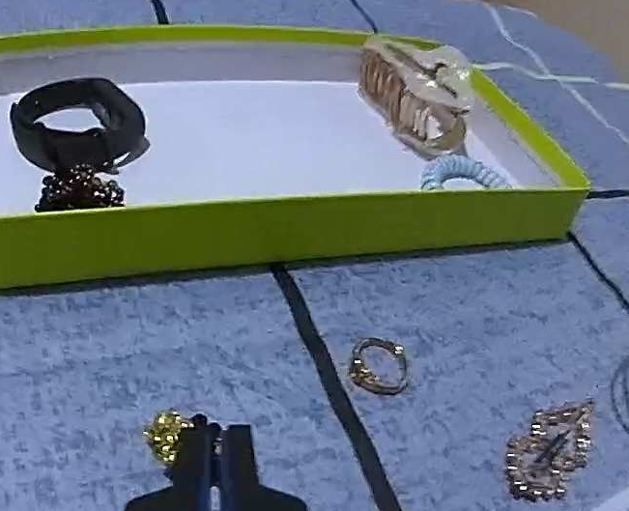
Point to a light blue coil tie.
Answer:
(462, 170)

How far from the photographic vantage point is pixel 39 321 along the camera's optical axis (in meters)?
0.18

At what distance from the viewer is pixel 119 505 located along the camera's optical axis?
14.2cm

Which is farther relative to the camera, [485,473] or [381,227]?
[381,227]

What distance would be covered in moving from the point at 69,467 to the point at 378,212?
0.454 ft

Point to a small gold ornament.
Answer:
(167, 436)

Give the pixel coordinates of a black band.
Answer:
[80,125]

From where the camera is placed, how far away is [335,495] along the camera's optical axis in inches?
6.30

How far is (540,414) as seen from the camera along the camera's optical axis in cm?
19.8

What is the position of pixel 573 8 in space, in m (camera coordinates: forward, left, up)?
(1.033, -0.531, 0.488)

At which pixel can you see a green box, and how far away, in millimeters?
[259,236], 207 millimeters

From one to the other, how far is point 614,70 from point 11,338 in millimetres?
607

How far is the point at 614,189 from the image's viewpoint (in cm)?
34.8

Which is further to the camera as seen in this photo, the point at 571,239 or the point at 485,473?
the point at 571,239

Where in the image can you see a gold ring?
(380, 368)

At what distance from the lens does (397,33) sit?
0.44 meters

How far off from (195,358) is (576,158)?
0.30 m

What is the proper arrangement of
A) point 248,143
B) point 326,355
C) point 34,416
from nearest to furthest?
1. point 34,416
2. point 326,355
3. point 248,143

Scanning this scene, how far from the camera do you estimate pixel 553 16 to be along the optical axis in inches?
42.93

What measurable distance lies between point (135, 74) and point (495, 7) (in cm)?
42.1

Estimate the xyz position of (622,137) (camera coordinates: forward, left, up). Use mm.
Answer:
(423, -249, 95)

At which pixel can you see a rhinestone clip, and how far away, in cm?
(549, 450), 18.7 cm

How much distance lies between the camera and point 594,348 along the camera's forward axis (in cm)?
23.4
